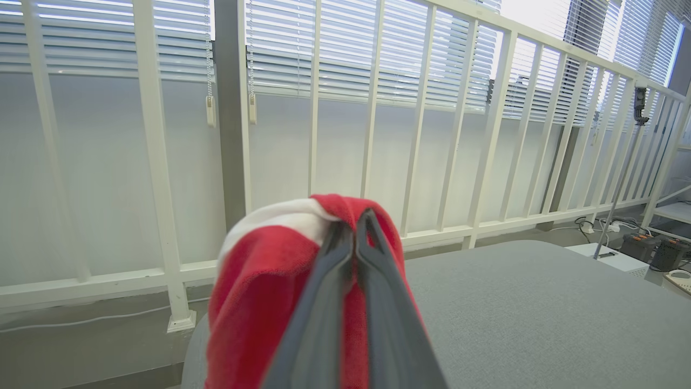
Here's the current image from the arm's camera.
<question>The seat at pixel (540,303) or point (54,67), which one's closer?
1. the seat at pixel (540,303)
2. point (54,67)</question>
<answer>1</answer>
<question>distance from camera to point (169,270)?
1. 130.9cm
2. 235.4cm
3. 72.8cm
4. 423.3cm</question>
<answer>3</answer>
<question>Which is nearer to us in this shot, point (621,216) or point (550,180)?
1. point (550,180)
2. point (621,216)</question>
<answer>1</answer>
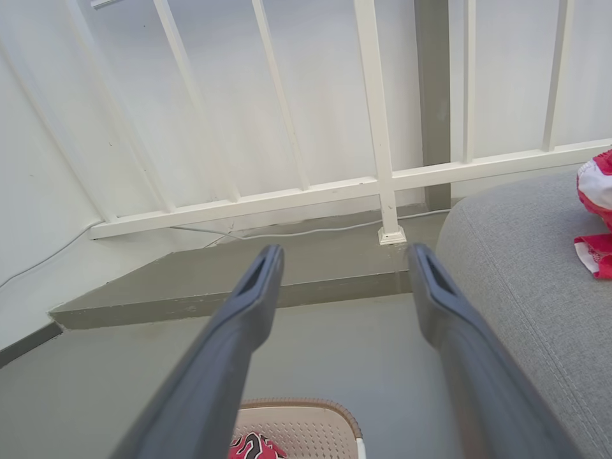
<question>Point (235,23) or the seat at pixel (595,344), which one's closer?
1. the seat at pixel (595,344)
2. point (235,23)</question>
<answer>1</answer>
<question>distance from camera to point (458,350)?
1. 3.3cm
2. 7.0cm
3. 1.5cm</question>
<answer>2</answer>
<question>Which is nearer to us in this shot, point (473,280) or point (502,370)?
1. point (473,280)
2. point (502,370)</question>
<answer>2</answer>
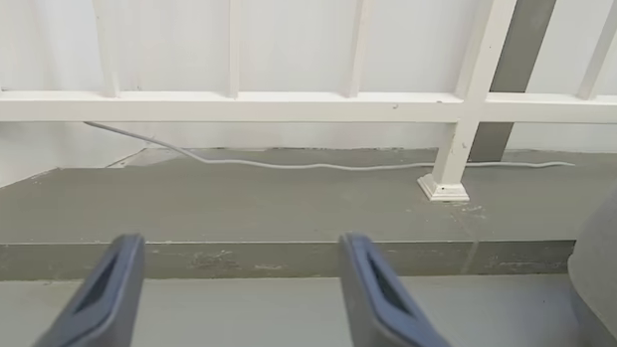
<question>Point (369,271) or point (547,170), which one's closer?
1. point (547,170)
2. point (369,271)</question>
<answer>2</answer>
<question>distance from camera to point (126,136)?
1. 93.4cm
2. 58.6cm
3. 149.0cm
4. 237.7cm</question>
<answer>1</answer>
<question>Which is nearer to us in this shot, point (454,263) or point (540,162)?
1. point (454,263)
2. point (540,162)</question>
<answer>1</answer>
